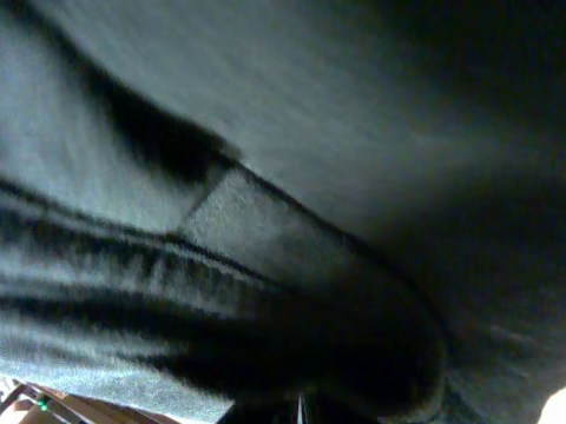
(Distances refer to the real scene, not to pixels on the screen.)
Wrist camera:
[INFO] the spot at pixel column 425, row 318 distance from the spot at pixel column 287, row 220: 3.8cm
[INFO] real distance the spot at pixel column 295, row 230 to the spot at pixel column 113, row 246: 4.9cm
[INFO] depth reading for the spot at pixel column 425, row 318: 8.5cm
